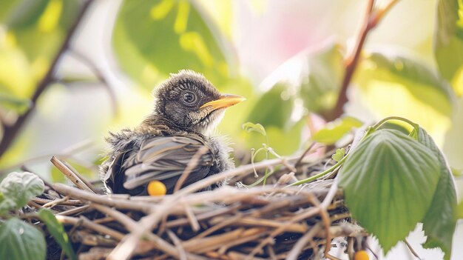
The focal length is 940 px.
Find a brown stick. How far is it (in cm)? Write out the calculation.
Location: (71, 175)
Edges: (52, 158), (95, 192)
Size in the image = √((95 - 52)² + (192 - 158)²) = 55 px
Actual size ≈ 2.9 cm
Distance from the camera = focal length × actual size / size in the image = 940 × 2.9 / 55 = 49.6 cm
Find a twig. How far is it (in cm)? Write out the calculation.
Location: (103, 198)
Edges: (53, 187), (156, 207)
Size in the image = √((156 - 53)² + (207 - 187)²) = 105 px
Actual size ≈ 4.7 cm
Distance from the camera = focal length × actual size / size in the image = 940 × 4.7 / 105 = 42.1 cm
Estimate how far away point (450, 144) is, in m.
0.564
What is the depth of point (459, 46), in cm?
50.5
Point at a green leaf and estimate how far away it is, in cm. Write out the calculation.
Location: (390, 184)
Edges: (385, 252), (394, 130)
Size in the image = √((394 - 385)² + (252 - 130)²) = 122 px
Actual size ≈ 5.2 cm
Distance from the camera = focal length × actual size / size in the image = 940 × 5.2 / 122 = 40.1 cm
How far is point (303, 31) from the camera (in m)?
0.717
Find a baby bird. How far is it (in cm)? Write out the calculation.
Location: (171, 138)
Edges: (107, 192), (225, 94)
Size in the image = √((225 - 107)² + (192 - 94)²) = 153 px
Actual size ≈ 8.2 cm
Distance from the camera = focal length × actual size / size in the image = 940 × 8.2 / 153 = 50.4 cm
